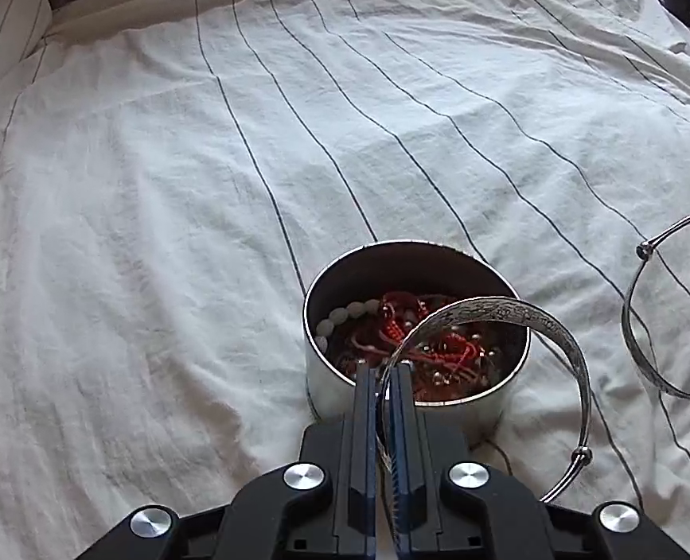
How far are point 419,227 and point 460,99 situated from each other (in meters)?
0.181

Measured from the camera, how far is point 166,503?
6.90 inches

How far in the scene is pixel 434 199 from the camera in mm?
316

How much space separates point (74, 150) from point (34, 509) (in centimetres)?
31.0

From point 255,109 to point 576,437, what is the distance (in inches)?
14.17

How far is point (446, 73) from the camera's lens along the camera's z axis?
0.462 m

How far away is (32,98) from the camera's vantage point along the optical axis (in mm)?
450

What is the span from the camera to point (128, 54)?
51.9 centimetres

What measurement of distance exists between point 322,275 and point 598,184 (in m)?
0.226

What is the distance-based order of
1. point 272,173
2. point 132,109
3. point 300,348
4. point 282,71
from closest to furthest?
point 300,348 → point 272,173 → point 132,109 → point 282,71

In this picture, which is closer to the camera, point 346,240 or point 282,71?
point 346,240

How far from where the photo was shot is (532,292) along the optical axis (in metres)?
0.257

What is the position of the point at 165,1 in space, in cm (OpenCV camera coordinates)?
(-26.1, -39.0, 58.5)

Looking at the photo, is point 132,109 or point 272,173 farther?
point 132,109

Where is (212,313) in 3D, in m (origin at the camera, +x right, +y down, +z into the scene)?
(-0.066, 0.017, 0.237)

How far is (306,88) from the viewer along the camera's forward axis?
44.4 centimetres

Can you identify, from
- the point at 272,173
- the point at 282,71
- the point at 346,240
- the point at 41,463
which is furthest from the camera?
the point at 282,71

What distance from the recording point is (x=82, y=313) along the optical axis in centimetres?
23.3

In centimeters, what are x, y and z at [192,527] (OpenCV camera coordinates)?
(-2.6, 4.1, 7.2)

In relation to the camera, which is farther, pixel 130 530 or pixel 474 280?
pixel 474 280

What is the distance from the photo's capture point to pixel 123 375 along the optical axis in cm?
20.8

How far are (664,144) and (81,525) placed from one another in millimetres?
480

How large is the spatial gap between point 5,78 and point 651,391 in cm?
70.4
